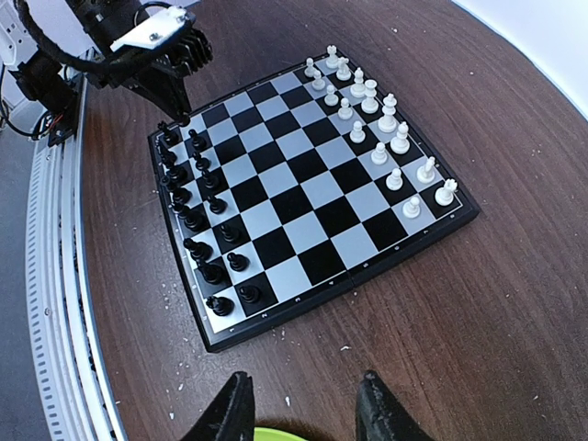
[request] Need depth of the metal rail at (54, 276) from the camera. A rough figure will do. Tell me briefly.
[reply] Around 320 millimetres.
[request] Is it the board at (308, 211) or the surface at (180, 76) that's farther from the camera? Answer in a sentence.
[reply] The farther one is the board at (308, 211).
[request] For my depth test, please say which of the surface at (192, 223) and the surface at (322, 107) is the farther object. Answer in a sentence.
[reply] That's the surface at (322, 107).
